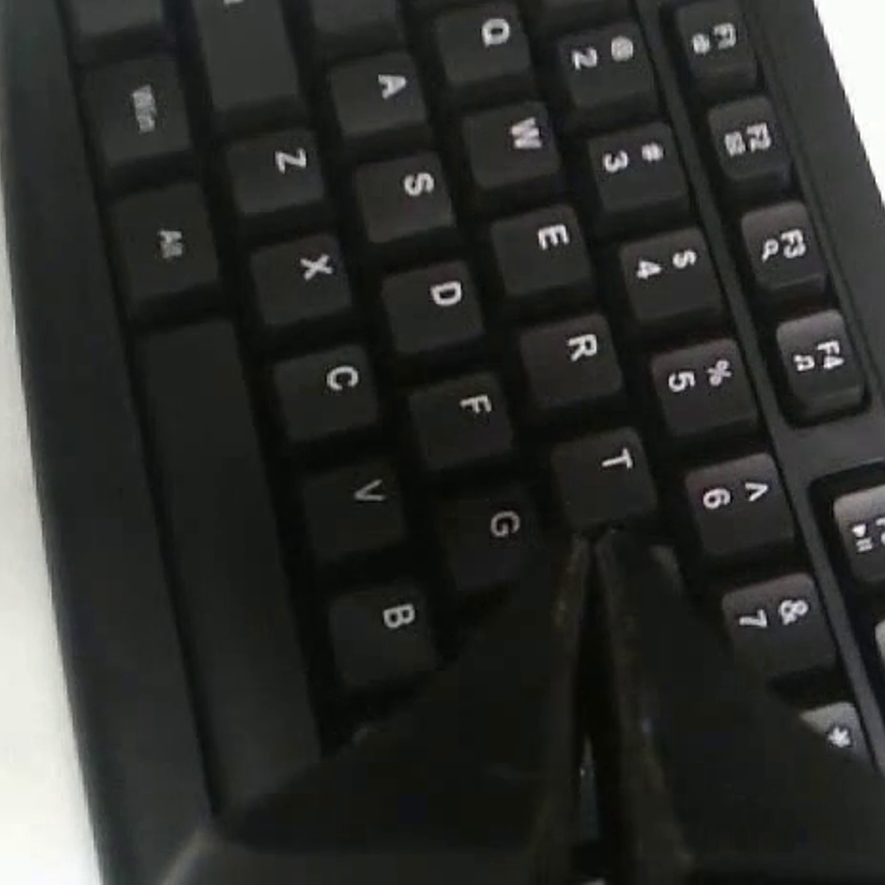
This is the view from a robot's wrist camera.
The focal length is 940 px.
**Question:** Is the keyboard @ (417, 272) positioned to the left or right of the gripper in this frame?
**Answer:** Left.

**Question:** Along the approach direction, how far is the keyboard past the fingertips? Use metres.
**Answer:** About 0.047 m.

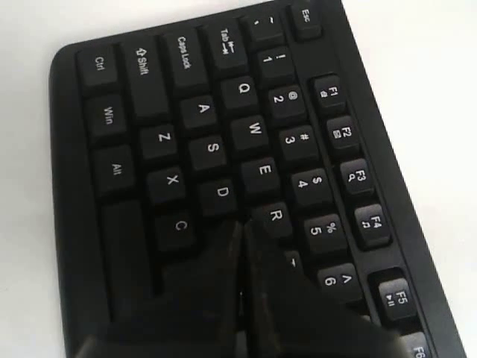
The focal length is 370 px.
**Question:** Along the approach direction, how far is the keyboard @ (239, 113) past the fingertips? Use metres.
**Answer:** About 0.055 m.

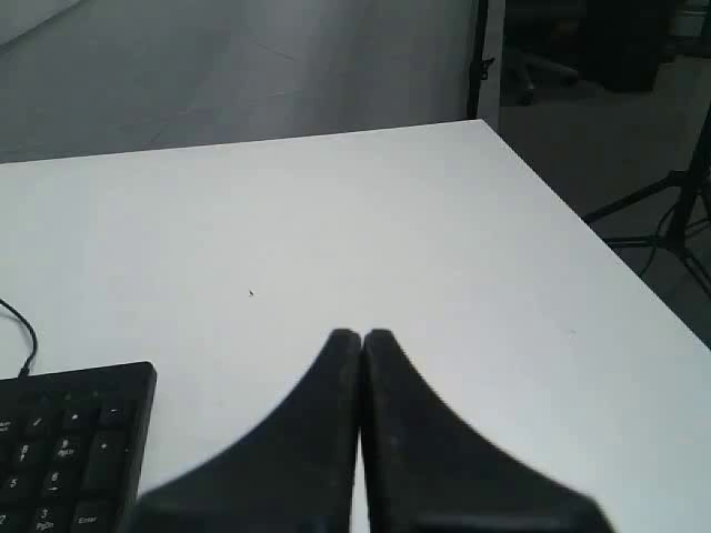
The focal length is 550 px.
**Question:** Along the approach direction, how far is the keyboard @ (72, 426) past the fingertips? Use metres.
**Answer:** About 0.149 m.

